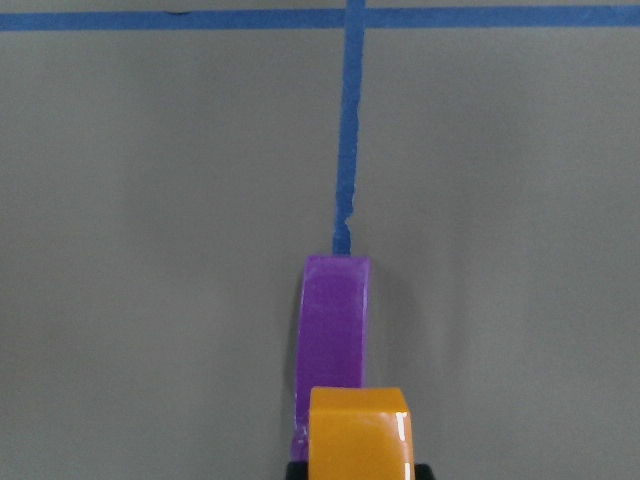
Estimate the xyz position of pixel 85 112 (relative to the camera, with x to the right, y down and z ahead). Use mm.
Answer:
(-133, -71, 260)

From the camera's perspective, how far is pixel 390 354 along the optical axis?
0.240 metres

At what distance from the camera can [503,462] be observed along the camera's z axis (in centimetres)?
23.3

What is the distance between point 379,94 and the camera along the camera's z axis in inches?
9.29

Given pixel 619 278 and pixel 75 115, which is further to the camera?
pixel 75 115

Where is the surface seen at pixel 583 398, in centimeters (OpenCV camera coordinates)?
(12.9, 7.9, 22.7)

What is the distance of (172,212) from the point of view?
0.255m

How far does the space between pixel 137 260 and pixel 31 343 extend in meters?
0.084

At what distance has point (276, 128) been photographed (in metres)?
0.244

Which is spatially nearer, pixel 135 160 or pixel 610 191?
pixel 610 191

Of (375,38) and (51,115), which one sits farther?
(51,115)

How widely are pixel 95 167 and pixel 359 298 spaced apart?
0.548ft

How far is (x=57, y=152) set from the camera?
264mm

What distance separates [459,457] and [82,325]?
219mm

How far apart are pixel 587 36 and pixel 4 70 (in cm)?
31.5

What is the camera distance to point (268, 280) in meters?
0.248

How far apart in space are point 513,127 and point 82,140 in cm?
23.2

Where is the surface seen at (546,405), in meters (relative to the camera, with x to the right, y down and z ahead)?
(0.112, 0.083, 0.230)

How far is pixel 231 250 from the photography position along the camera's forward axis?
0.822 feet

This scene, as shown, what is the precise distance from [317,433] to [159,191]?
0.548 feet

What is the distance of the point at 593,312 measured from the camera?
0.739ft
